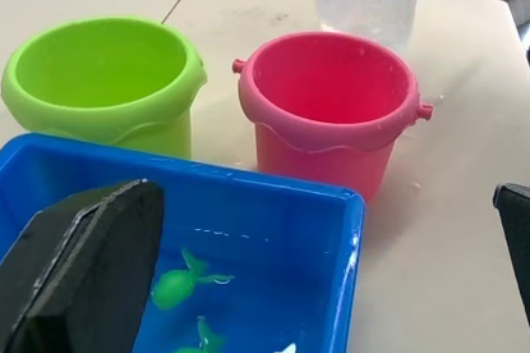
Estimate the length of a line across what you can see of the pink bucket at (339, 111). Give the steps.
True size ≈ 10.5 cm
Endpoints: (239, 84), (404, 130)
Size in pixels = √((404 − 239)² + (130 − 84)²) = 171 px
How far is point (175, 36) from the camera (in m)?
0.34
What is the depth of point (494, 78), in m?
0.53
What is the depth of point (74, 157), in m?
0.27
